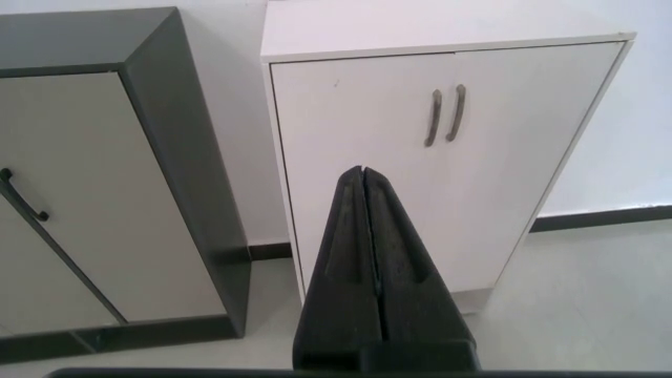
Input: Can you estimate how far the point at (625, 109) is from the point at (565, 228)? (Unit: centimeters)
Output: About 44.6 cm apart.
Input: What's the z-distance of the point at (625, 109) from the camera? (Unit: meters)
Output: 0.924 m or so.
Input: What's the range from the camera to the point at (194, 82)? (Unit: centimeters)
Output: Close to 71.2 cm.
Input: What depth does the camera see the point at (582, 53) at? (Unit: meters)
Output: About 0.486 m.
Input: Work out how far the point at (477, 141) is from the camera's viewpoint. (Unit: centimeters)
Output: Approximately 56.7 cm.
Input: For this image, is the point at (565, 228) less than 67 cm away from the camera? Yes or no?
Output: no
